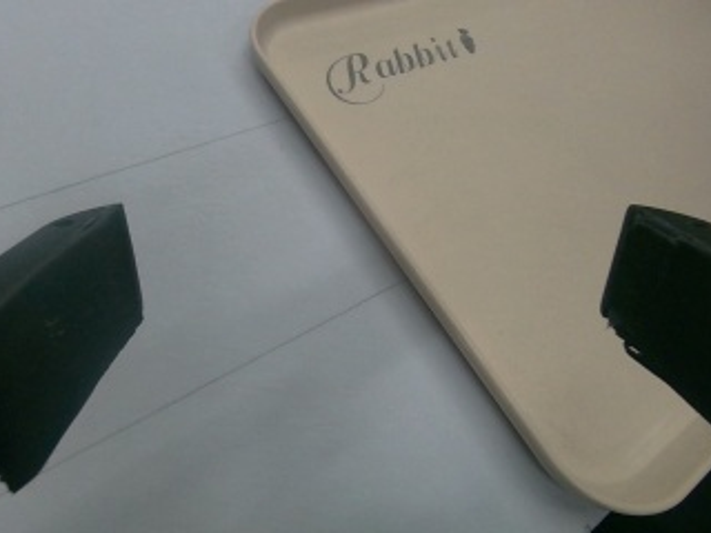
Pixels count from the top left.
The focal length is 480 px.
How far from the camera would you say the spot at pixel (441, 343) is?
It's roughly 18.5cm from the lens.
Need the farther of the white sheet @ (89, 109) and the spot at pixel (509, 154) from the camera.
The spot at pixel (509, 154) is more distant.
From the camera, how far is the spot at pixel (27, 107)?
The spot at pixel (27, 107) sits about 18.9cm away.
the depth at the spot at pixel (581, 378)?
Approximately 19.1cm.
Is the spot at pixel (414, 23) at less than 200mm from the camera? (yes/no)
no
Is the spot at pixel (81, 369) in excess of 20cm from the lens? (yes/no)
no
